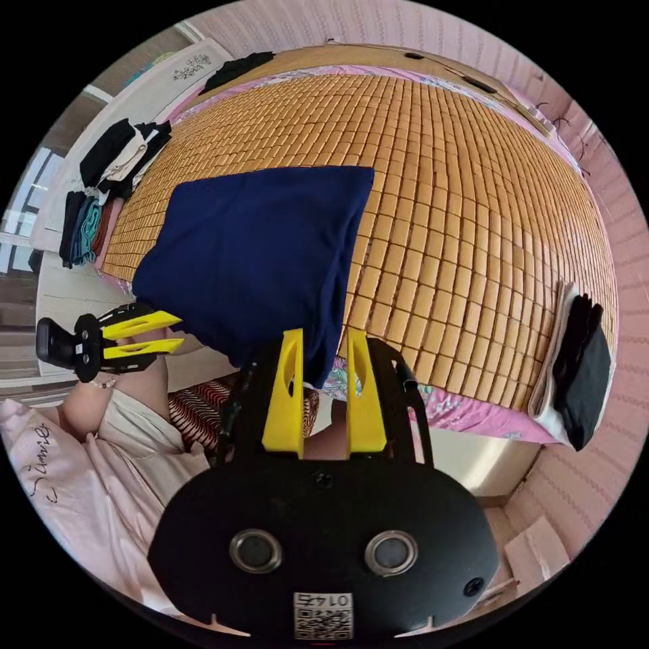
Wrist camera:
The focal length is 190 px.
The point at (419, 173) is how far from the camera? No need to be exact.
Around 206 millimetres

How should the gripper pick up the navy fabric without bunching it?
Pinch it gently by an edge or corner and lift slowly so it stays flat.

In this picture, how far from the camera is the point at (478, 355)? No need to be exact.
Around 191 millimetres

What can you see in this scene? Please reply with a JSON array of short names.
["navy cloth", "tiled tan mat", "piles of folded clothes", "black gripper with yellow fingers", "second gripper with yellow fingers", "seated person", "pink wall"]

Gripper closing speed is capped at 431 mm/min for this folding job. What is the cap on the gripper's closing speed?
431 mm/min

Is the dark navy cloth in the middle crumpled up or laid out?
Laid out fairly flat

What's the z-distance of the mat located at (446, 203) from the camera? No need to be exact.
Around 198 millimetres

